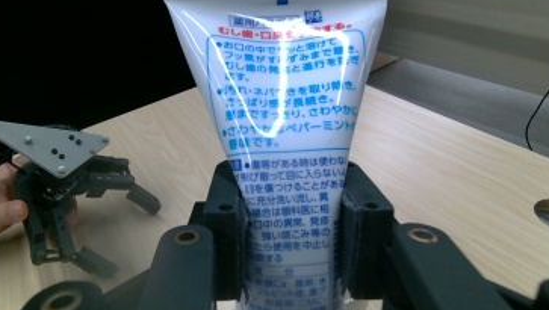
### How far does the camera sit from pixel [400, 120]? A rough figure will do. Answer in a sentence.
From the viewpoint of this photo, pixel [400, 120] is 500 millimeters away.

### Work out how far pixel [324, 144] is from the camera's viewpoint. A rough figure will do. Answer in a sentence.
The distance from the camera to pixel [324, 144] is 84 millimeters.

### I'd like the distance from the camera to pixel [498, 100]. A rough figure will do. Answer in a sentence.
The image puts pixel [498, 100] at a depth of 1403 millimeters.

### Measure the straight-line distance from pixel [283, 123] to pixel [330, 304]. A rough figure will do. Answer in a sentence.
Measured point to point, pixel [283, 123] and pixel [330, 304] are 51 millimeters apart.

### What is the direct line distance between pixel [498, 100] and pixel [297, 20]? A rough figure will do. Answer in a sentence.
Measured in 3D, the distance from pixel [498, 100] to pixel [297, 20] is 1614 millimeters.

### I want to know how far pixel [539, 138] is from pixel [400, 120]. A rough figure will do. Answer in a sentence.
The distance separating pixel [539, 138] and pixel [400, 120] is roughly 1188 millimeters.

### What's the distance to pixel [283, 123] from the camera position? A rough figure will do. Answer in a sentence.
The distance from the camera to pixel [283, 123] is 83 millimeters.

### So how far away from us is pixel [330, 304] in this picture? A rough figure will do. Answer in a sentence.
In this image, the depth of pixel [330, 304] is roughly 90 millimeters.

